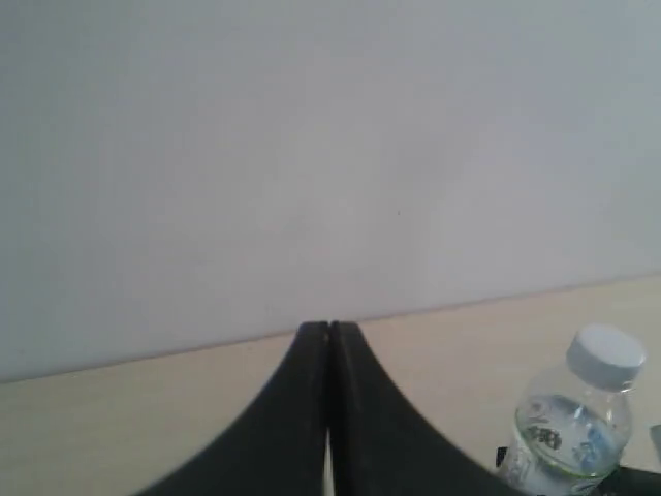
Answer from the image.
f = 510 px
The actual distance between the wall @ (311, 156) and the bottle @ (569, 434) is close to 0.319 m.
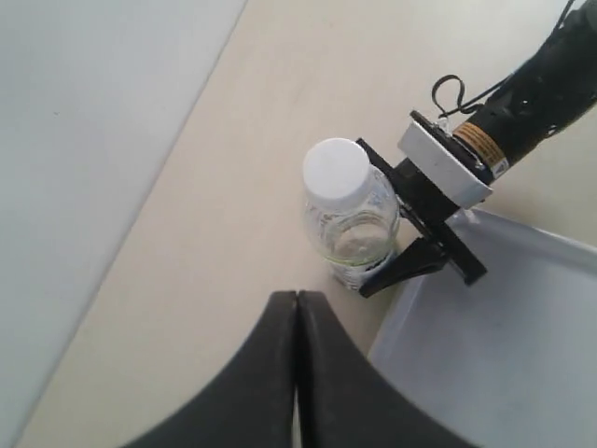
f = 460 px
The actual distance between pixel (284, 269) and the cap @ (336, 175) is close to 0.252 m.
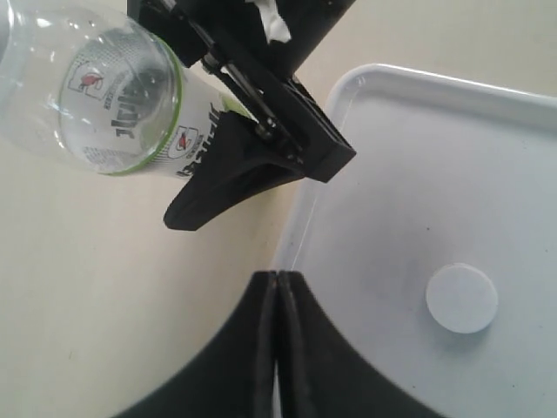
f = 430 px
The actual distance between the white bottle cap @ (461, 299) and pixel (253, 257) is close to 0.141 m.
